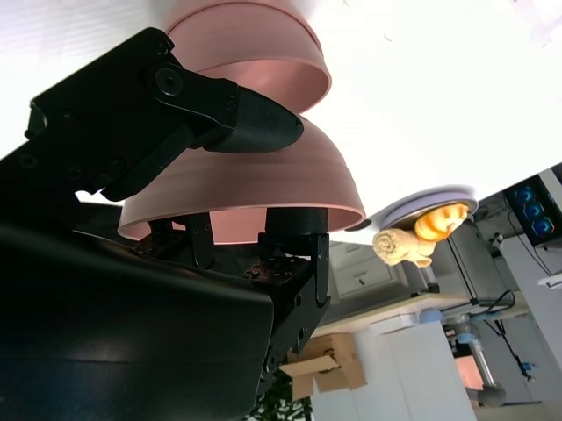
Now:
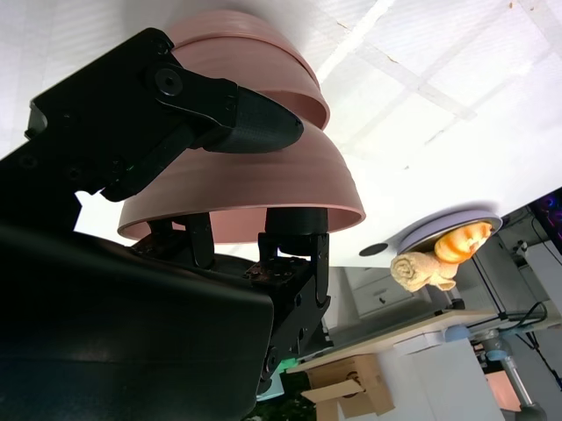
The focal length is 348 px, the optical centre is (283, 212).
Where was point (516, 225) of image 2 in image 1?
[494, 218]
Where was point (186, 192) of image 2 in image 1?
moved
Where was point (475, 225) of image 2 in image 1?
[453, 206]
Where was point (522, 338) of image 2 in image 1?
[491, 324]
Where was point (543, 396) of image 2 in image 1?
[504, 379]
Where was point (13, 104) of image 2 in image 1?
[36, 54]
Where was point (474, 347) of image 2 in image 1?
[446, 332]
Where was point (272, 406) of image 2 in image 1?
hidden
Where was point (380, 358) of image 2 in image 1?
[357, 337]
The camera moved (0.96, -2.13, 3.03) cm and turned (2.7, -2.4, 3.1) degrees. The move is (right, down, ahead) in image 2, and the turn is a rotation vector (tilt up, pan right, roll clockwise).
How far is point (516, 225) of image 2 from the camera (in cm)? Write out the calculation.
Match in image 1: (494, 218)
Lens distortion: small
Without the rotation = (494, 218) rotated by (-2.7, 2.4, -3.1) degrees = (515, 223)
Parallax in y = 223 - 225 = -2 px, too small to triangulate
Depth ≈ 299.3 cm
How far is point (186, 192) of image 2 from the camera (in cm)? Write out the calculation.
Match in image 1: it moved, so can't triangulate
Depth ≈ 11.6 cm
